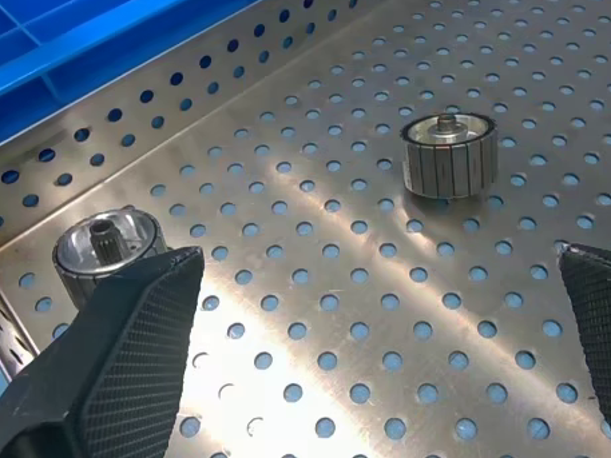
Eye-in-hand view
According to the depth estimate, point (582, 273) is 9.3 centimeters from the camera.
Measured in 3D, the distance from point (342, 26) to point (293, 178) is 11.8 centimeters.
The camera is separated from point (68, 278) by 18.6 centimeters.
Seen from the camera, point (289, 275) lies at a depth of 21.6 centimeters.
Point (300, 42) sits 29.1 centimeters from the camera.
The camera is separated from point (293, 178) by 24.6 centimeters.
